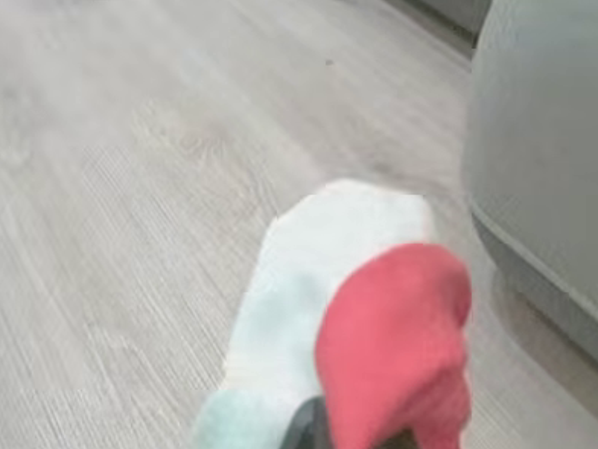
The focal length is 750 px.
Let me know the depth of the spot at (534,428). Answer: 58 cm
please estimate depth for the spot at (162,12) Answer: 117 cm
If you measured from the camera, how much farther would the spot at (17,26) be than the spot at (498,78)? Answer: 62 cm
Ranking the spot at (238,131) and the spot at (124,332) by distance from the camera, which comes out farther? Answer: the spot at (238,131)
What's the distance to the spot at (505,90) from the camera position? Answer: 53 cm
